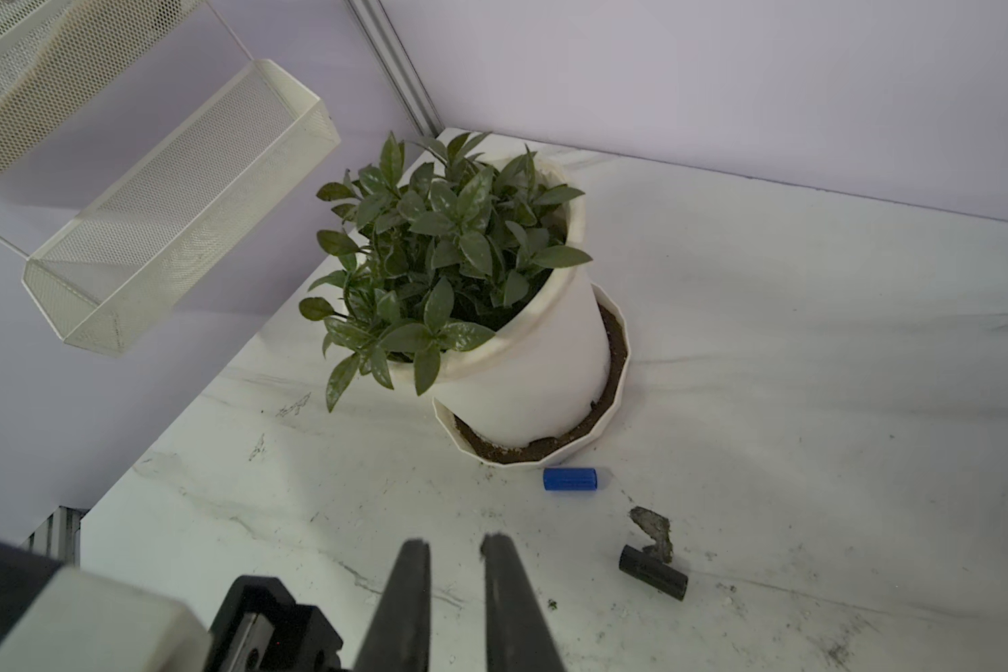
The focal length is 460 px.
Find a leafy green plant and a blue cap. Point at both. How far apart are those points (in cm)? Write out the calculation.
Leafy green plant: pixel (462, 246), depth ≈ 21.7 cm
Blue cap: pixel (557, 477), depth ≈ 30.7 cm
Gap across the image ≈ 15.0 cm
Depth gap = 30.7 - 21.7 = 9.0 cm
Straight-line distance = sqrt(gap across the image^2 + depth gap^2) = sqrt(15.0^2 + 9.0^2) = 17.5 cm
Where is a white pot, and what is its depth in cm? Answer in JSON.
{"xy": [521, 387], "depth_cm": 26.8}
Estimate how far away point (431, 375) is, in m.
0.214
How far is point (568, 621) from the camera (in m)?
0.268
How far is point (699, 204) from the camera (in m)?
0.390
